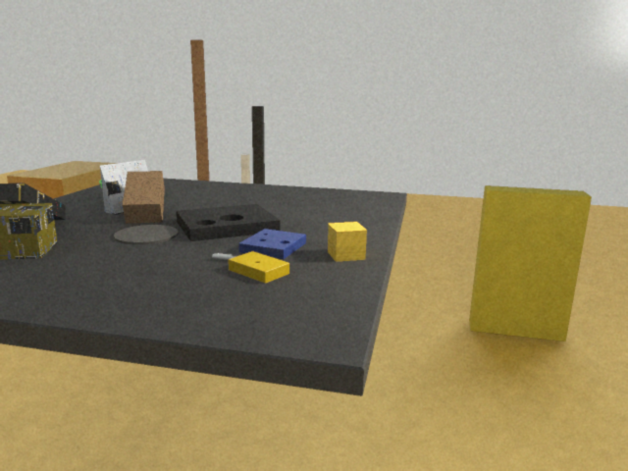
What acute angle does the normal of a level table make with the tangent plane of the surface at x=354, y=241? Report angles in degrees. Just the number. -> 0
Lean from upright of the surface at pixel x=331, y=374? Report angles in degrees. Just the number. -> 0
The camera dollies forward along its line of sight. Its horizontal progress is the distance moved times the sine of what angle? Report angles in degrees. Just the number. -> 73
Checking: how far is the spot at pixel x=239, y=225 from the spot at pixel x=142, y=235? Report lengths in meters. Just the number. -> 0.154
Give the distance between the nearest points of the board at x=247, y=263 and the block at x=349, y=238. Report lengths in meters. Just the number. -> 0.080
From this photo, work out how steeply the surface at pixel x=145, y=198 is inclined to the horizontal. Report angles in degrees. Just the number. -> 27
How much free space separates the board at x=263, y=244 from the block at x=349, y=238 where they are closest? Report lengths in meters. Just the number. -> 0.046
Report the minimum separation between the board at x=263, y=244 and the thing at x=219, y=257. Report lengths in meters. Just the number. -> 0.033
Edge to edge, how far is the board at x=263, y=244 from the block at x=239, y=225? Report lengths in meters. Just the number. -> 0.021
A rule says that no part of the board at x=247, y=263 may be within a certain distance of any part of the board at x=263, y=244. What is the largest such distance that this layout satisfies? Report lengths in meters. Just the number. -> 0.026
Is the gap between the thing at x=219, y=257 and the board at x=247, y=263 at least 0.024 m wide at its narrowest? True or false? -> false
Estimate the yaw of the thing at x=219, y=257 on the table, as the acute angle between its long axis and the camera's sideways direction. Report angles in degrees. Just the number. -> 16
